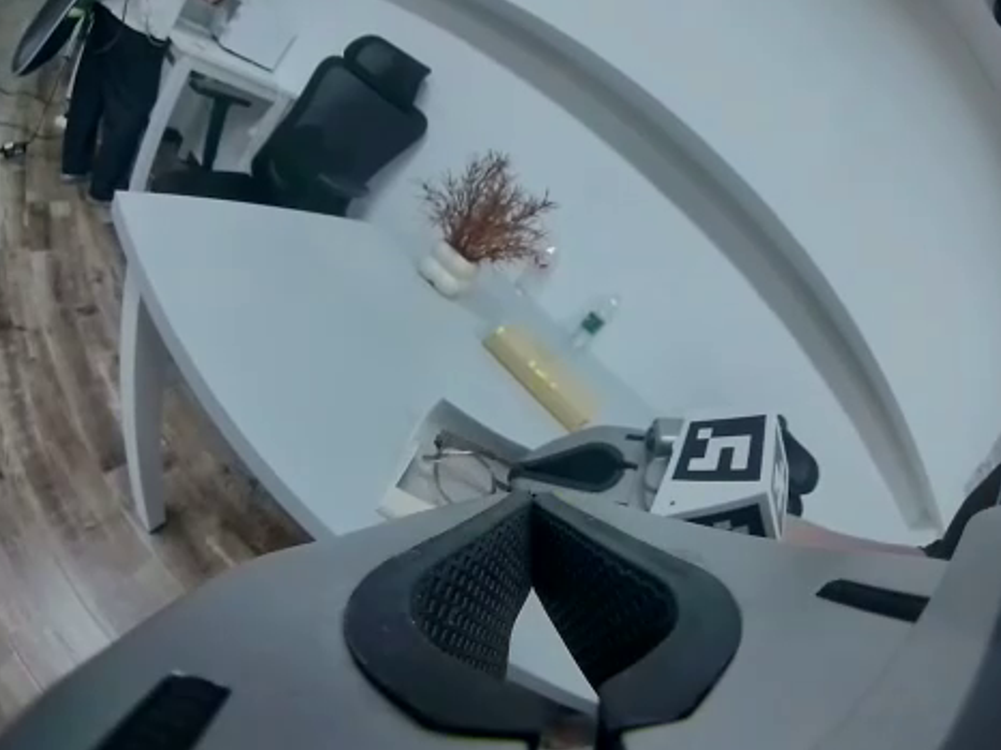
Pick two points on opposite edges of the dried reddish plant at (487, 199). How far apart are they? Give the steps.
Real size ≈ 19.3 cm
Opposite edges: (469, 163), (518, 261)
Size in pixels = √((518 − 469)² + (261 − 163)²) = 110 px
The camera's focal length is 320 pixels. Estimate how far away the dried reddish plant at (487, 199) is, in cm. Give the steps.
Distance from the camera = focal length × real size / size in pixels = 320 × 19.3 / 110 = 56.1 cm
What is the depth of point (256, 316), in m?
0.241
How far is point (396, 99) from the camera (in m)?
0.968
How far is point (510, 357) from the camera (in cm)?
53.3
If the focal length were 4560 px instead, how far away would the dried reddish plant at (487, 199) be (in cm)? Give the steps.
Distance from the camera = focal length × real size / size in pixels = 4560 × 19.3 / 110 = 800.1 cm
